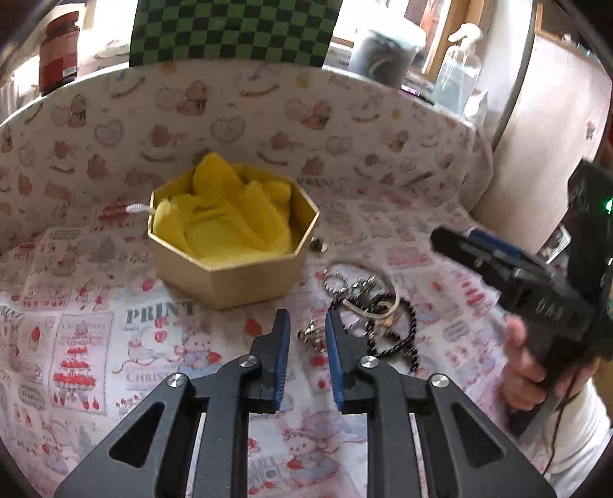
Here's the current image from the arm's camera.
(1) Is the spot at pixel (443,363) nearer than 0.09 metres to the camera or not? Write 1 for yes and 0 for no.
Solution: 0
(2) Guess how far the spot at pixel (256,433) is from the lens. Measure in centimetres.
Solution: 9.6 centimetres
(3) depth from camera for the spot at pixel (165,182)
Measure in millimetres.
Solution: 224 millimetres
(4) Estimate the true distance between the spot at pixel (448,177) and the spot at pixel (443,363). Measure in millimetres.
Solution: 353 millimetres
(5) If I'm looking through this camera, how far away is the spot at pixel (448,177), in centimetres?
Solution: 36.3 centimetres
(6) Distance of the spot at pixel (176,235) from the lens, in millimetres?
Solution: 129 millimetres
